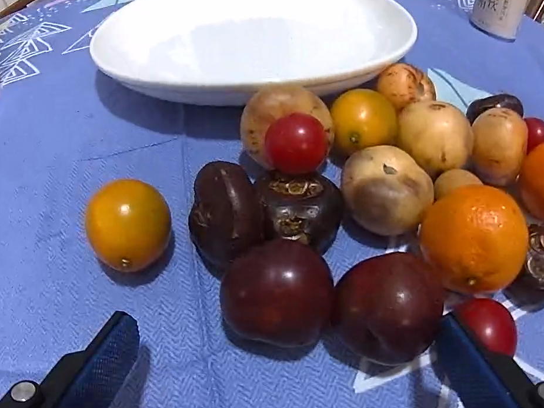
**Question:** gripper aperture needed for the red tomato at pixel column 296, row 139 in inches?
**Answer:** 1.0 inches

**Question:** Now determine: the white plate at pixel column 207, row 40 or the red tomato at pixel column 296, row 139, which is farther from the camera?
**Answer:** the white plate

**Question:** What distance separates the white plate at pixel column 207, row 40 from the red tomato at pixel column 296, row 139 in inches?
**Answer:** 7.2 inches

